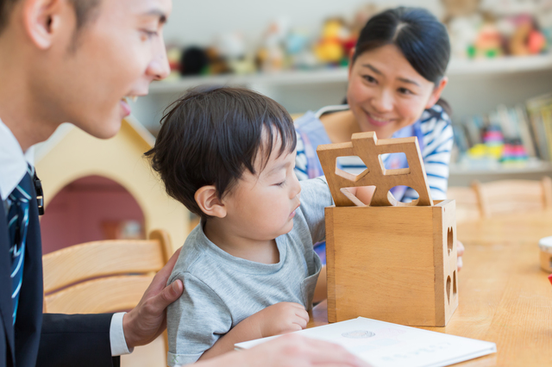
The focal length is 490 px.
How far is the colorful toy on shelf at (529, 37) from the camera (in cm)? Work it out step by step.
Opposite edges: (527, 15), (527, 54)
Actual size: about 19.5 cm
Size in the image = 54 - 15 = 39 px
Distance from the camera = focal length * actual size / size in the image = 490 * 19.5 / 39 = 245.0 cm
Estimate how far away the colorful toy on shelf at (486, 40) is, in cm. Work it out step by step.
Opposite edges: (488, 23), (488, 57)
Actual size: about 17.3 cm
Size in the image = 57 - 23 = 34 px
Distance from the camera = focal length * actual size / size in the image = 490 * 17.3 / 34 = 249.3 cm
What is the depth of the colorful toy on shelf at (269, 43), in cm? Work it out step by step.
Opposite edges: (272, 21), (281, 69)
Actual size: about 27.6 cm
Size in the image = sqrt((281 - 272)^2 + (69 - 21)^2) = 49 px
Distance from the camera = focal length * actual size / size in the image = 490 * 27.6 / 49 = 276.0 cm
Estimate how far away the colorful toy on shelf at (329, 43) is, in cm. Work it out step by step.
Opposite edges: (340, 20), (323, 62)
Actual size: about 24.6 cm
Size in the image = sqrt((340 - 323)^2 + (62 - 20)^2) = 45 px
Distance from the camera = focal length * actual size / size in the image = 490 * 24.6 / 45 = 267.9 cm
